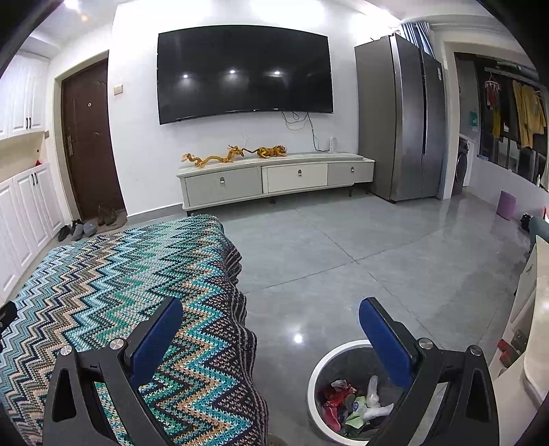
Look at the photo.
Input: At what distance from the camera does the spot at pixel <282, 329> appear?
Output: 0.75 meters
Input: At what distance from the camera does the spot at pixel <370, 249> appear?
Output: 1.18 meters
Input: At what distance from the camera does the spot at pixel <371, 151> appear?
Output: 1.89 meters
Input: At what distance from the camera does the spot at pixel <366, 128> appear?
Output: 1.84 meters
